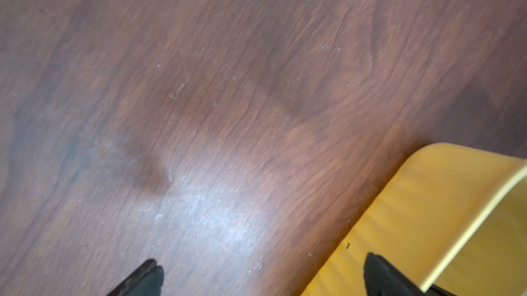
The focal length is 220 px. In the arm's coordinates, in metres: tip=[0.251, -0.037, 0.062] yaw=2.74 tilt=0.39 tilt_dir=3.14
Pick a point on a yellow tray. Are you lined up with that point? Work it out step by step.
Yellow tray: at (467, 218)
Where the gripper would land: (241, 199)
Error right in the picture ≈ 0.131 m
Error up in the picture ≈ -0.009 m
Picture right, in the arm's axes = (cos(yaw), sin(yaw)) = (cos(2.74), sin(2.74)) = (-0.920, 0.391)
Picture up, in the arm's axes = (-sin(yaw), cos(yaw)) = (-0.391, -0.920)
Move = error right × picture right + error up × picture up = 0.131 × (-0.920, 0.391) + (-0.009) × (-0.391, -0.920) = (-0.117, 0.060) m
New position = tip + move = (0.251, -0.037) + (-0.117, 0.060) = (0.134, 0.023) m
Distance to move = √((-0.117)² + 0.060²) = 0.131 m
Lined up (within 0.02 m)? 0.131 ≥ 0.02, so no
